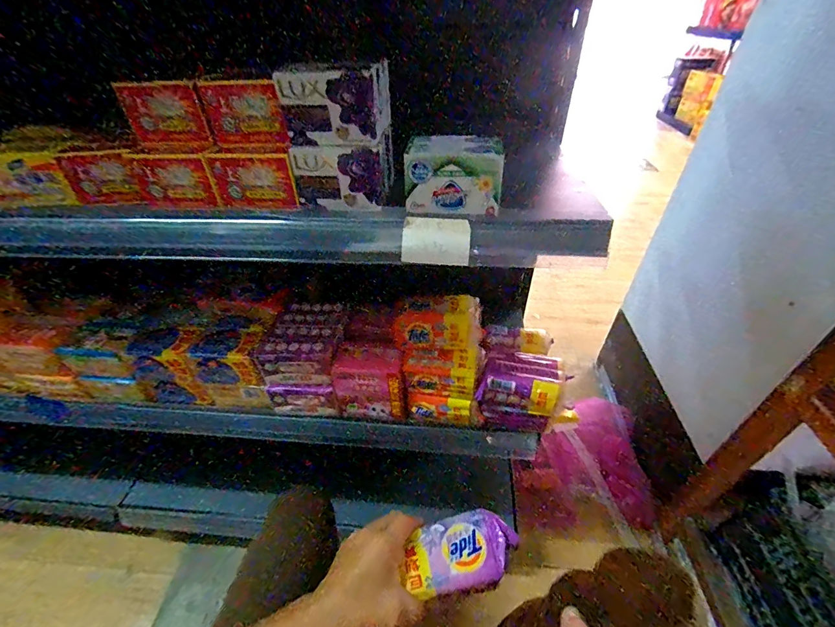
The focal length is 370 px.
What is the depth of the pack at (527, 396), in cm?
57.9
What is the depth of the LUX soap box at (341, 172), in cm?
39.6
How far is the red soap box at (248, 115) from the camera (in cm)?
39.6
